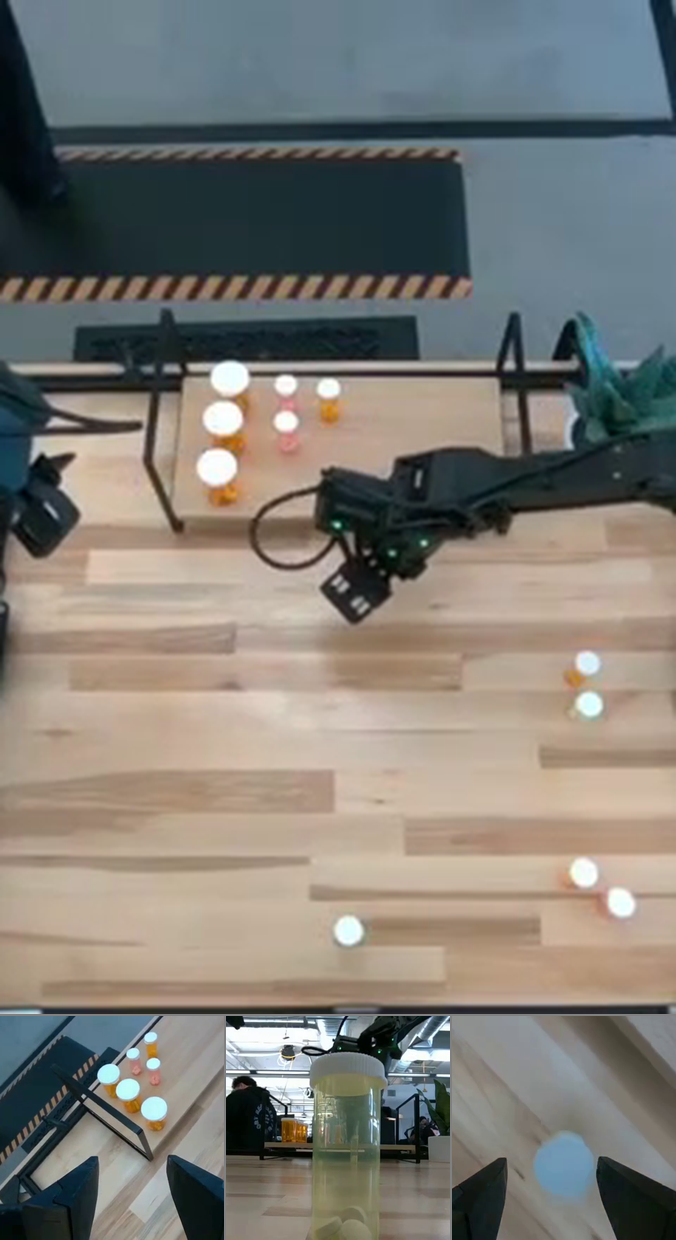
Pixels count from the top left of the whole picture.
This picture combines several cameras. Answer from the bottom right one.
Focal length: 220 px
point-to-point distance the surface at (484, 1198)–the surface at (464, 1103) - 105 mm.
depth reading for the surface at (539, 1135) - 159 mm.
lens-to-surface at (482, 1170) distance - 86 mm.
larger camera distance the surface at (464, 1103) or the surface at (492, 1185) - The surface at (464, 1103).
